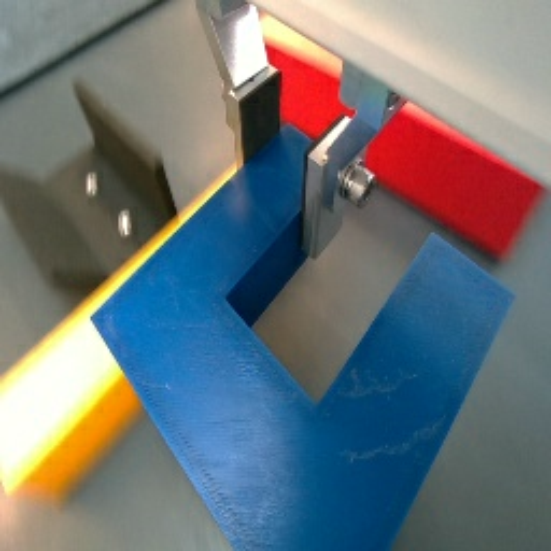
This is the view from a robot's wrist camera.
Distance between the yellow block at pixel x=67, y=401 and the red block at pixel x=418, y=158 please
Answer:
9.2 in
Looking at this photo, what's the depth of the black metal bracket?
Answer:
10.1 in
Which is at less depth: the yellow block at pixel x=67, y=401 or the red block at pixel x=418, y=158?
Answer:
the yellow block
